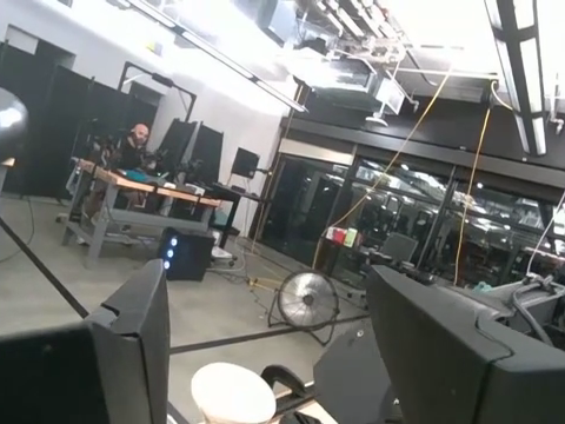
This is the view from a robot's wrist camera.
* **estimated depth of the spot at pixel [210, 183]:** 14.2 ft
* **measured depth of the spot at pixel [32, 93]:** 13.5 ft
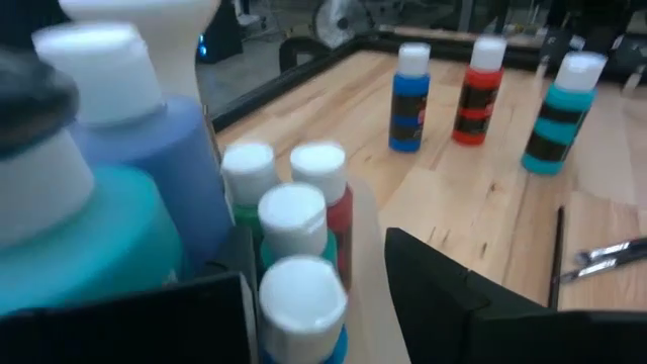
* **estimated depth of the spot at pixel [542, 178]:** 1.0 ft
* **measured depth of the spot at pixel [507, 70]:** 1.7 ft
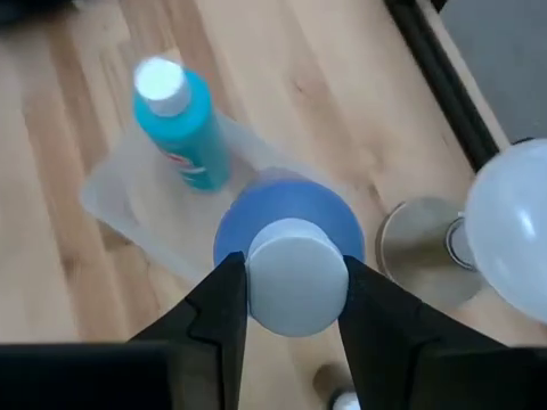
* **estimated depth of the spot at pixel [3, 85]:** 1.3 ft
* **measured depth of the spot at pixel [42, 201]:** 1.2 ft
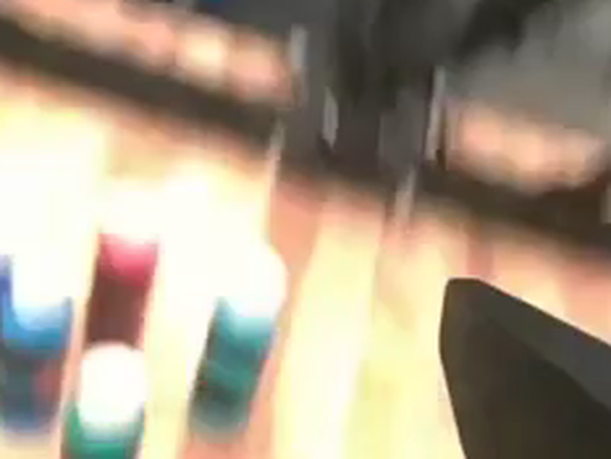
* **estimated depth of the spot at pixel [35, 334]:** 1.3 ft
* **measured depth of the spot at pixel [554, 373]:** 0.3 ft
